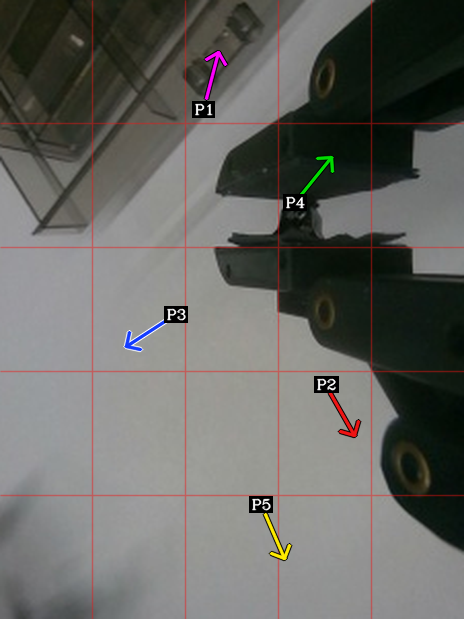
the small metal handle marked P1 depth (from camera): 15.8 centimeters
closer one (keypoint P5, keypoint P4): keypoint P4
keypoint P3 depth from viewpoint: 26.7 centimeters
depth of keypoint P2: 20.5 centimeters
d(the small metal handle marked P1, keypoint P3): 17.0 centimeters
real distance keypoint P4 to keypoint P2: 15.9 centimeters
